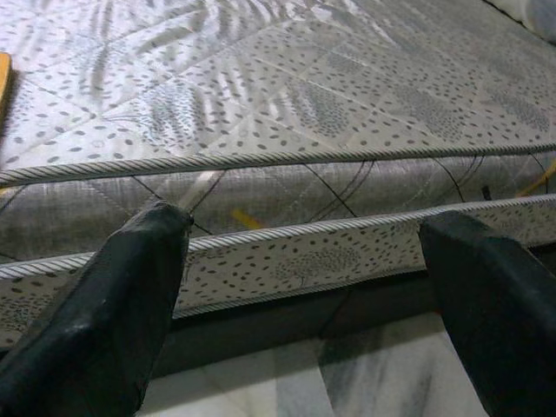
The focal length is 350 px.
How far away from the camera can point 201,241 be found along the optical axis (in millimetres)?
312

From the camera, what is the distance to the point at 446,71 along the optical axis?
52.1 cm

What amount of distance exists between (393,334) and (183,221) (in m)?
0.694

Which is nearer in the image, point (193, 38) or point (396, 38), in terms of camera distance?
point (193, 38)

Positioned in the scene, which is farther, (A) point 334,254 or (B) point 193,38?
(B) point 193,38

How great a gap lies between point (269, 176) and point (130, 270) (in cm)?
25.0

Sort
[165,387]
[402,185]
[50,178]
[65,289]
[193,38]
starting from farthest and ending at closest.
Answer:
[165,387]
[193,38]
[402,185]
[50,178]
[65,289]

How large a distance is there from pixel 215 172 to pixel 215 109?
88 millimetres

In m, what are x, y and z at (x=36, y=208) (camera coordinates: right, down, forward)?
(-0.175, 0.003, 0.255)

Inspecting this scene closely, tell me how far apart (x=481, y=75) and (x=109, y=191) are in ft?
1.810

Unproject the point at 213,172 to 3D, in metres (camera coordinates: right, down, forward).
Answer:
(-0.054, -0.026, 0.295)

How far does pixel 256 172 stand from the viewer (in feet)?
1.005

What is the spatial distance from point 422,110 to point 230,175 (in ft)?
0.870

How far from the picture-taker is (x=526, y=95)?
20.47 inches

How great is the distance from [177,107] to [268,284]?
21.3 cm

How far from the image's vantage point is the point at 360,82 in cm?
44.2

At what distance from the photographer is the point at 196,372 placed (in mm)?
572

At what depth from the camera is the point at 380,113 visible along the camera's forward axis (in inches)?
15.83

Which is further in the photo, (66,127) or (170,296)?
(66,127)

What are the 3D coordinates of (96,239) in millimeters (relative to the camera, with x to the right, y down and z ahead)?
(-145, 29, 281)

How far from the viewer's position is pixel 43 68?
0.345 meters

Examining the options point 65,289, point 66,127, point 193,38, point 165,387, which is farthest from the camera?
point 165,387

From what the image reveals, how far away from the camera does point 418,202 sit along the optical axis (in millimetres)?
379
